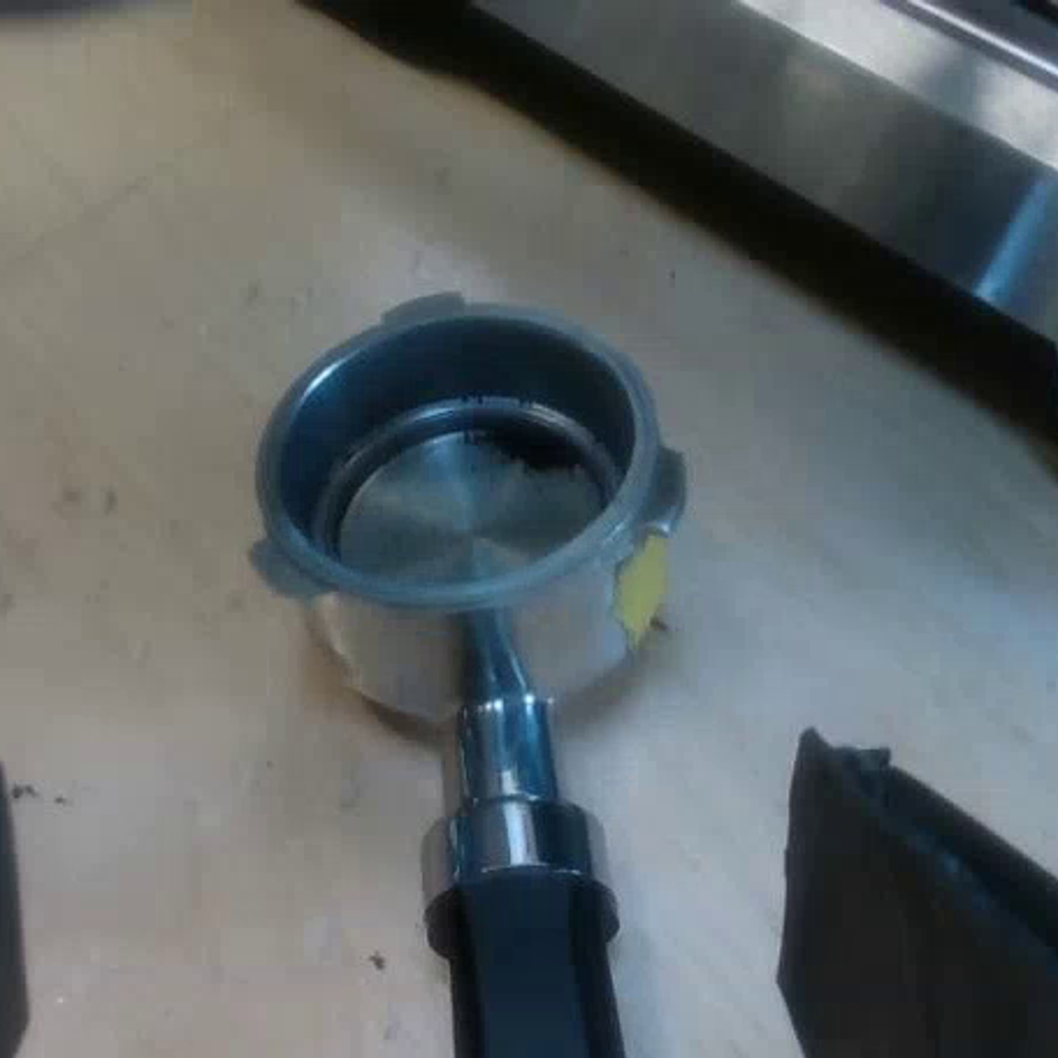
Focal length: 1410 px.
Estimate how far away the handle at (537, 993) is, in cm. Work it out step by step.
Physical size: about 2.0 cm
Opposite edges: (453, 1001), (610, 987)
Apparent size = sqrt((610 - 453)^2 + (1001 - 987)^2) = 158 px
Depth = focal length * physical size / apparent size = 1410 * 2.0 / 158 = 17.8 cm
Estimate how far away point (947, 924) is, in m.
0.088
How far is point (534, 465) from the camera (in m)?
0.235
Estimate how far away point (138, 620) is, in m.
0.240
